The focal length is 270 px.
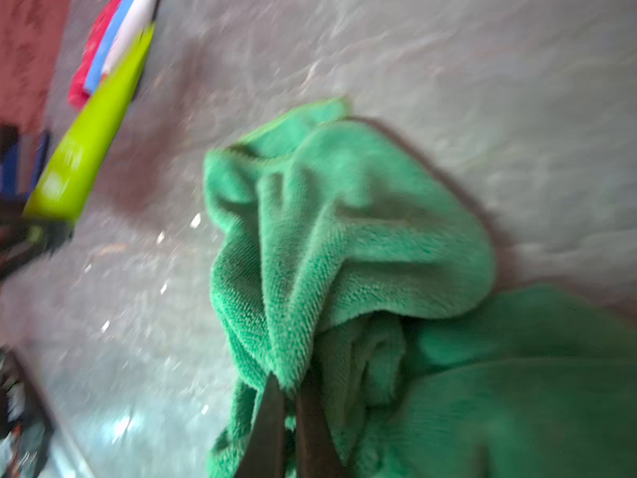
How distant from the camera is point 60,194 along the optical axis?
0.162 metres

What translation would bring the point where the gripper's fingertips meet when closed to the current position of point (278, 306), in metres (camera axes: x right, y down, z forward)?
(-0.005, -0.027, 0.000)

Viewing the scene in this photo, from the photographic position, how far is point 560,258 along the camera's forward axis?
0.111 metres

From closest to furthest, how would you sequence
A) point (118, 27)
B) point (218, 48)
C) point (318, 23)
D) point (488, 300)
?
point (488, 300)
point (318, 23)
point (218, 48)
point (118, 27)

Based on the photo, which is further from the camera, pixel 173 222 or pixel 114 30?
pixel 114 30

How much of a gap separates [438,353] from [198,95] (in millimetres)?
253

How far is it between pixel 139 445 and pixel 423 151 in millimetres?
290

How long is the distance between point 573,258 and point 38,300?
55.9 centimetres

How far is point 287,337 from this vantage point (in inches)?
3.49

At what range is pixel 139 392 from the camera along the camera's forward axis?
0.710 feet

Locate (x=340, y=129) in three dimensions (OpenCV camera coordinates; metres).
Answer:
(0.011, -0.056, 0.147)

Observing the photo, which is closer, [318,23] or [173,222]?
[318,23]

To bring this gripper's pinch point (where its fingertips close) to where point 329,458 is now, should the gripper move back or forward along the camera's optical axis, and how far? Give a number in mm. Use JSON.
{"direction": "back", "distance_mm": 34}

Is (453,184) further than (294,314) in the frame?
Yes

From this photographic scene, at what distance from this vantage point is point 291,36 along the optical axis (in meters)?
0.186

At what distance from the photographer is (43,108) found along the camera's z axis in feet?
1.598

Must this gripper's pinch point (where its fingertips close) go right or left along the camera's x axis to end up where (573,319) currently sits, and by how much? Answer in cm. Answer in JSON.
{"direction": "right", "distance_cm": 9.7}

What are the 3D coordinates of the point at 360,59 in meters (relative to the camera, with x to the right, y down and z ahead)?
(0.024, -0.098, 0.159)

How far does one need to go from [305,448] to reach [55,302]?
1.409 ft

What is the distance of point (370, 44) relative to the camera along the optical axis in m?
0.158

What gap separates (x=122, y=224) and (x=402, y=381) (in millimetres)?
293

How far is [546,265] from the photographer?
0.113m

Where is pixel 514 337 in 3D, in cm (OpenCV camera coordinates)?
(7.2, 3.4, 10.8)

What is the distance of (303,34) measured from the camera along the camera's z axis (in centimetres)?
18.2

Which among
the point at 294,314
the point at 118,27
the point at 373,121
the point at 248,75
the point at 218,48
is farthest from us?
the point at 118,27

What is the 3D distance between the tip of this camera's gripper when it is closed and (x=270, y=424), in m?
0.026

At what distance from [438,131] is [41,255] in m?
0.250
